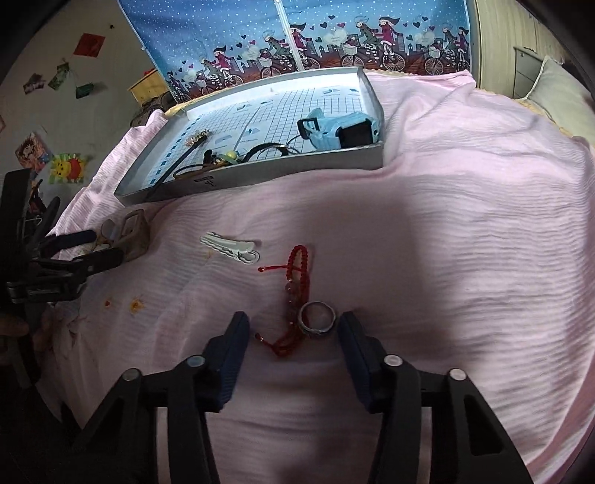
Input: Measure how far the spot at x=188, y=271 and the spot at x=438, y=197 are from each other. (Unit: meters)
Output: 0.195 m.
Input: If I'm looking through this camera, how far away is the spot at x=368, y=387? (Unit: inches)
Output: 2.6 in.
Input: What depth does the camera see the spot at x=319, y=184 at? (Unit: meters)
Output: 0.174 m.
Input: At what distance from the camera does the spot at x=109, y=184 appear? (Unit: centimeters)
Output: 29.6 cm.
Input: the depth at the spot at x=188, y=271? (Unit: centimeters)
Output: 15.9 cm.
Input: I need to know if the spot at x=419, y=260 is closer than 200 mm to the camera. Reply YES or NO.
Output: YES.
